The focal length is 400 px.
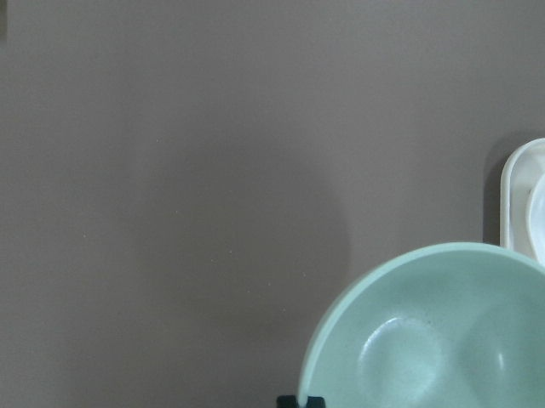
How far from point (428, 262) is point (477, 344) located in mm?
55

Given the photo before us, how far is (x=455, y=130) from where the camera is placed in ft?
0.971

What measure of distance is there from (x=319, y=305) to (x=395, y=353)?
0.279ft

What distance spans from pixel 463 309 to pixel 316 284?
0.346ft

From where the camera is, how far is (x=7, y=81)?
0.832 ft

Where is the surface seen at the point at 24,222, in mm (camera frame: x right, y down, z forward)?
(-160, 10, 255)

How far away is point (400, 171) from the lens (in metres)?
0.290

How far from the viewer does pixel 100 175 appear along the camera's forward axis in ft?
0.858

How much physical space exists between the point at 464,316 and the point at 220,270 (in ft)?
0.498

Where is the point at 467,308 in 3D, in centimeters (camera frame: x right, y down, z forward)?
(9.7, 5.1, 19.8)

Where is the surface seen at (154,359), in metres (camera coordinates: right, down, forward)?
(-0.079, 0.103, 0.266)

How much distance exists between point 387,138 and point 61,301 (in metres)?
0.249

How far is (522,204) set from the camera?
0.957 ft

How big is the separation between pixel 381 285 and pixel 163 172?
15.9cm

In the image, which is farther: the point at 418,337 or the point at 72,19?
the point at 72,19

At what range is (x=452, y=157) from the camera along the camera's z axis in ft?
0.970

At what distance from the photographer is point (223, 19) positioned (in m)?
0.273

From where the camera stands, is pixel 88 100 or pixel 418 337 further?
pixel 88 100

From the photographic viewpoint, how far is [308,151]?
0.921ft

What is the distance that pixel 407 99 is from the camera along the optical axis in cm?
29.1

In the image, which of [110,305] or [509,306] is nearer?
[509,306]
